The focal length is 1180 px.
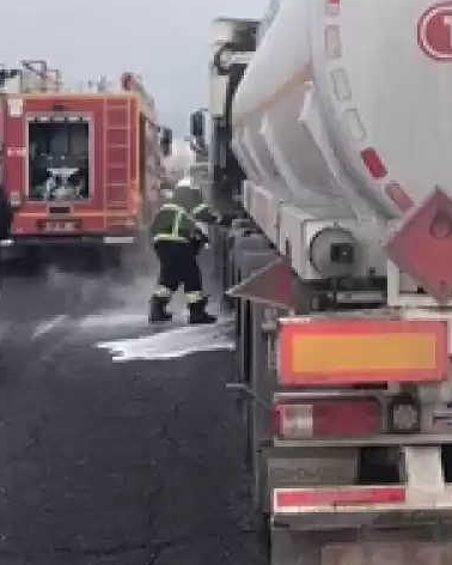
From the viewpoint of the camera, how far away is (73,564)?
5.03m

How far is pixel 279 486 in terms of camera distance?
3.78m

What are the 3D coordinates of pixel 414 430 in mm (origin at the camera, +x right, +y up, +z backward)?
(593, -463, -3740)

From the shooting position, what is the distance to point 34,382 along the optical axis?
353 inches

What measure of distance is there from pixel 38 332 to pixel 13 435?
168 inches

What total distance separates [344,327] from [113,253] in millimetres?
14965

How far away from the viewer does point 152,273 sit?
17.4 meters

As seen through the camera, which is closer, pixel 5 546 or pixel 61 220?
pixel 5 546

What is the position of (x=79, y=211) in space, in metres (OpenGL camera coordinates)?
(-2.09, 1.02, -16.97)

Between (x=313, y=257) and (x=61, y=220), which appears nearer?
(x=313, y=257)

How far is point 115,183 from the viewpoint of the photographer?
55.7 ft

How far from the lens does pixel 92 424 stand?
24.7ft

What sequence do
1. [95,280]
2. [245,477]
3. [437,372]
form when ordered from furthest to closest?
[95,280]
[245,477]
[437,372]

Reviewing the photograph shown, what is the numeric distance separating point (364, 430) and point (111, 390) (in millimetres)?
5014

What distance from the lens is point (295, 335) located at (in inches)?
142

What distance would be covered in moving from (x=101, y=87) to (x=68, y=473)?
12088 mm

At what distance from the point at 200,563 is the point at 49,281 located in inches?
456

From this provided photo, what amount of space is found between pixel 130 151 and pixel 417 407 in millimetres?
13657

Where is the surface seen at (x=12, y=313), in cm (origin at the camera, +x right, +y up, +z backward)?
(-230, -32, -1302)

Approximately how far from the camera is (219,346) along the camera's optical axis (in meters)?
10.5

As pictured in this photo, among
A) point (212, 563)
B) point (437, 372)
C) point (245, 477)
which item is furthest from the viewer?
point (245, 477)

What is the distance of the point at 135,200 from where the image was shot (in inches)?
673

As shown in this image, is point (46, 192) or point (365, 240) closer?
point (365, 240)
